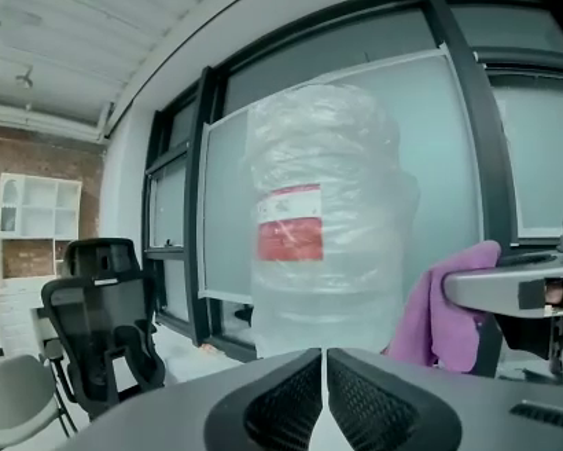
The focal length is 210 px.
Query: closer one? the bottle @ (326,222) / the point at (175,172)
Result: The bottle @ (326,222), I think.
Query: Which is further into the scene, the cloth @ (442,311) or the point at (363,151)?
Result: The point at (363,151) lies farther out.
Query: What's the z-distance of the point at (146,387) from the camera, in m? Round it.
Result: 0.76 m from the camera.
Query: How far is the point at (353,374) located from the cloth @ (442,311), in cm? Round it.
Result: I get 10 cm.
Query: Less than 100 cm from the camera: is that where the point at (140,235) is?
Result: no
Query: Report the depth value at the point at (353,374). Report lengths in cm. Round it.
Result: Roughly 7 cm from the viewpoint.
